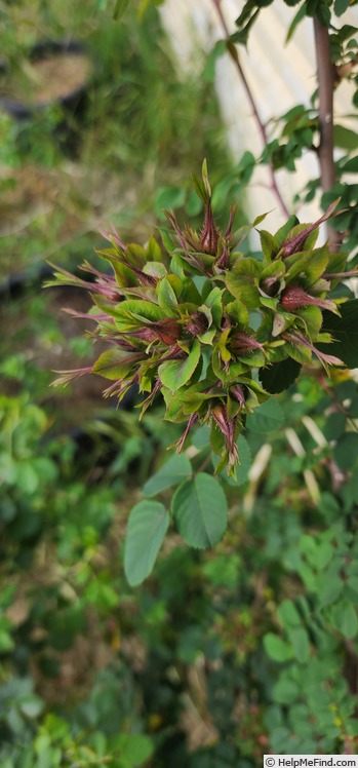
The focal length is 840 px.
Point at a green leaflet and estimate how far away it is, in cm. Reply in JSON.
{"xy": [144, 539], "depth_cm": 28.1}
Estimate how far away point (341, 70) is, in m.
0.27
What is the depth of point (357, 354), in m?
0.23
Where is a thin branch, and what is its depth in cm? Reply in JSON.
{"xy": [325, 115], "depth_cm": 26.9}
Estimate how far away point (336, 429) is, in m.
0.29
